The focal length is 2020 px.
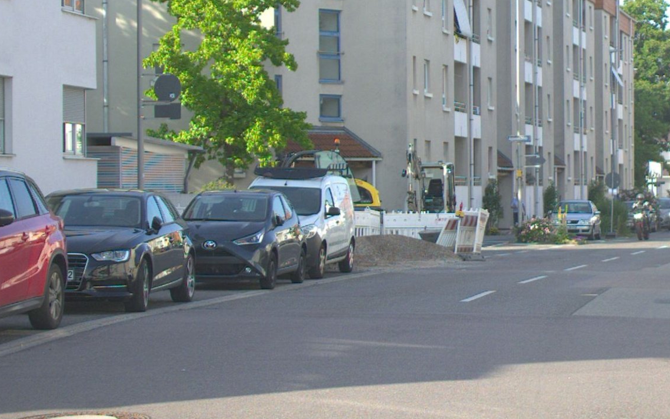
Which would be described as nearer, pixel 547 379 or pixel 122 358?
pixel 547 379

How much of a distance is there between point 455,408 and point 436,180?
48.6 metres

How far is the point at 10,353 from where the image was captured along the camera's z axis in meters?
17.8

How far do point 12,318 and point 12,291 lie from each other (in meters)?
0.27

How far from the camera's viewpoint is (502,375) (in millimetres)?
15452

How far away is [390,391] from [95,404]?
6.88 feet

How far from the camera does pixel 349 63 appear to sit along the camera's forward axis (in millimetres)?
66967

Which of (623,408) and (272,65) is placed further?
(272,65)

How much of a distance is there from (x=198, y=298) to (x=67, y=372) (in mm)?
9820

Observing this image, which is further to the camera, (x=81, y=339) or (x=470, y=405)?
(x=81, y=339)

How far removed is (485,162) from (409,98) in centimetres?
1078

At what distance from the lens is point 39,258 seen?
1884cm

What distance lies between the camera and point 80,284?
800 inches

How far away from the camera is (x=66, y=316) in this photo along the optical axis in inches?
786

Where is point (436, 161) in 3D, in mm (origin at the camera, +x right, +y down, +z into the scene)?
(3098, -1444, 61374)

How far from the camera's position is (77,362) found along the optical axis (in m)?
16.6

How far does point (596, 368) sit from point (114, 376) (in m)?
3.81

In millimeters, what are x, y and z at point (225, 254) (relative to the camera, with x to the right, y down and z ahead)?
(-1580, 641, 28989)

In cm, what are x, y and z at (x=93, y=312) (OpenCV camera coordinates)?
(-274, 116, 2303)

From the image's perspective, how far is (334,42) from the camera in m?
65.7

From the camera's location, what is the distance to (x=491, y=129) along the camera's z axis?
76733 mm

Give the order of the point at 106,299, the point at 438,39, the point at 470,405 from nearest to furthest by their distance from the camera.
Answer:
the point at 470,405 → the point at 106,299 → the point at 438,39

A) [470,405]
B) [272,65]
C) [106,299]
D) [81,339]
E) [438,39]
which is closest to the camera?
[470,405]
